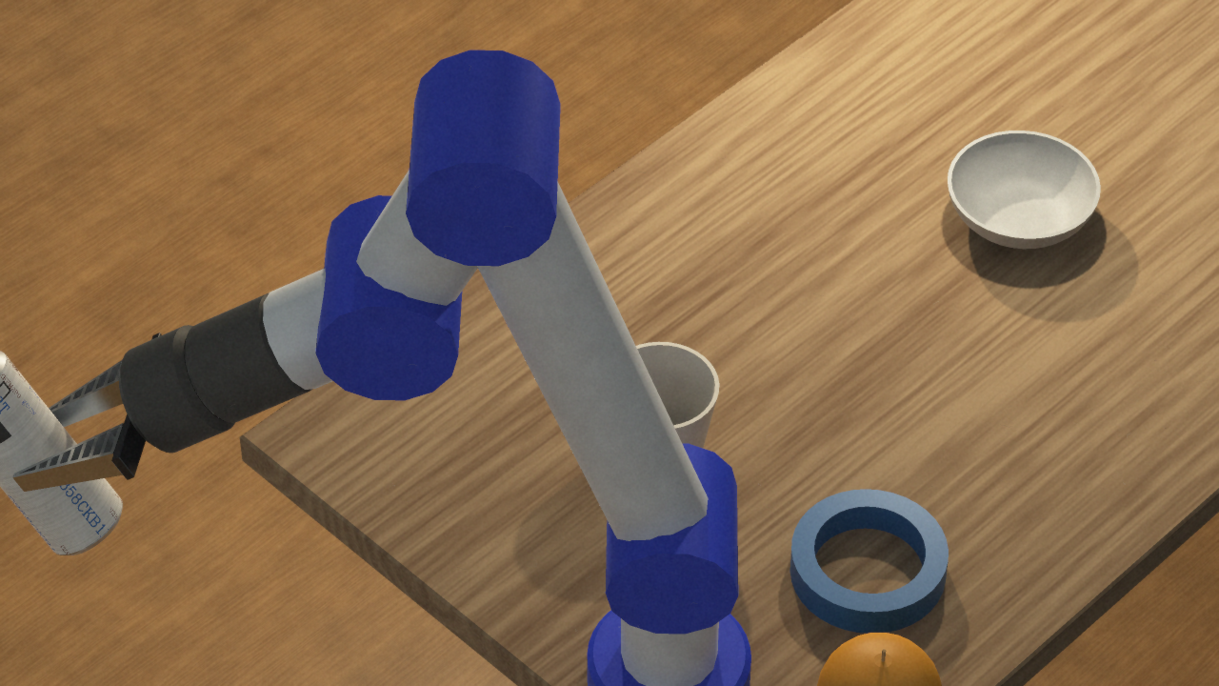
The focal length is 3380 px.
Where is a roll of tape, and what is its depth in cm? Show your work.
Pixel: (864, 605)
Opposite edges: (791, 556), (946, 566)
Apparent size = sqrt((946 - 791)**2 + (566 - 556)**2) = 155 px
True size ~ 10.5 cm
Depth = focal length * true size / apparent size = 3380 * 10.5 / 155 = 229.0 cm
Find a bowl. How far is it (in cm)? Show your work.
Pixel: (1023, 189)
Opposite edges: (949, 189), (1100, 189)
Apparent size = 1100 - 949 = 151 px
True size ~ 11.3 cm
Depth = focal length * true size / apparent size = 3380 * 11.3 / 151 = 252.9 cm
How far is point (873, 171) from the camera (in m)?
2.580
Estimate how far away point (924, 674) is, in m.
2.177
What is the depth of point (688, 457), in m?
2.088
